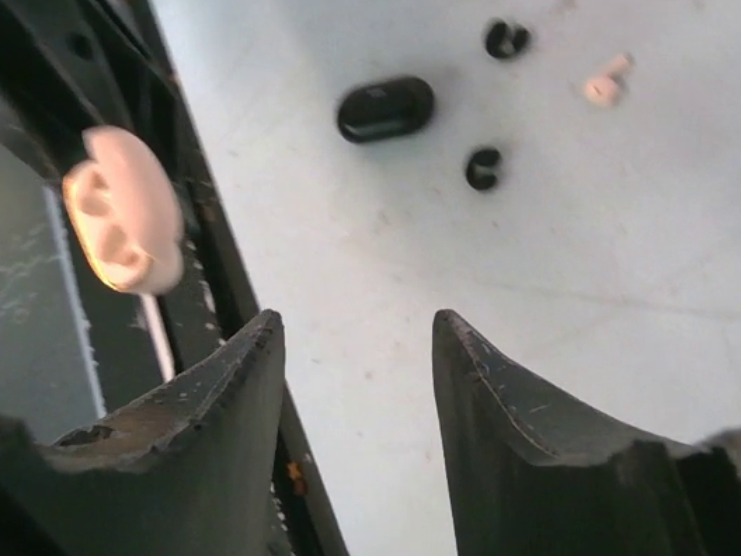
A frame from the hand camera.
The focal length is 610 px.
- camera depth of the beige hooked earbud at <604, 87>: 0.337 metres
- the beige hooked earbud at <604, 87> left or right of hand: right
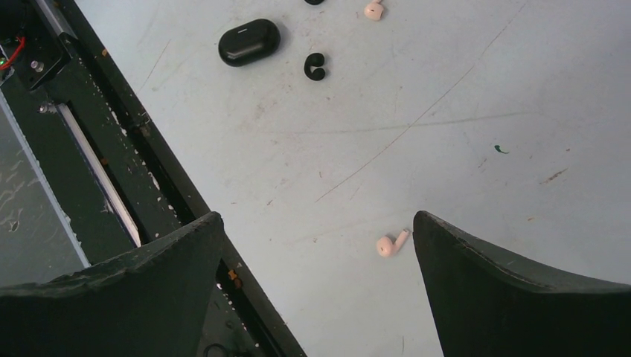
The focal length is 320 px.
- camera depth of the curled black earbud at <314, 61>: 0.314 metres
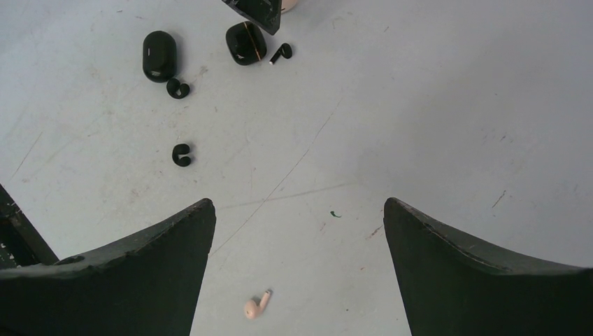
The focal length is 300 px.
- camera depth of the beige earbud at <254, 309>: 0.302 metres
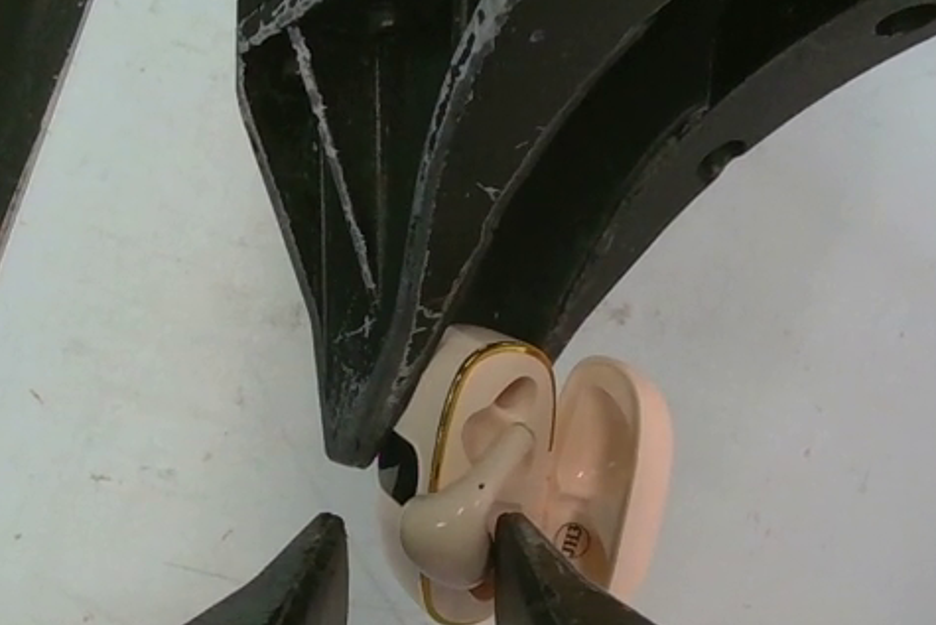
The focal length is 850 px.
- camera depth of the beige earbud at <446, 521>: 0.137 metres
